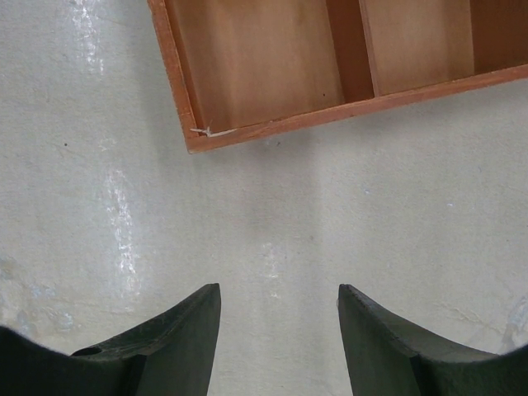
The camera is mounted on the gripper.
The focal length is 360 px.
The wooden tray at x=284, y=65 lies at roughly 19.9 centimeters from the camera.
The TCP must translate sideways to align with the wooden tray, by 0.4 centimeters right.
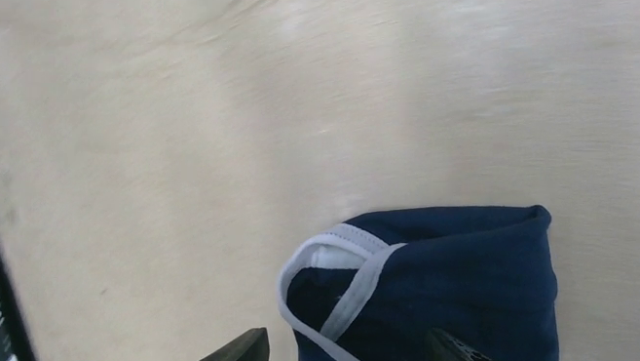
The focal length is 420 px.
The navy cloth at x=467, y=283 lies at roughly 13.7 centimeters from the camera.
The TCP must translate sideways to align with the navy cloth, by 4.0 centimeters right.
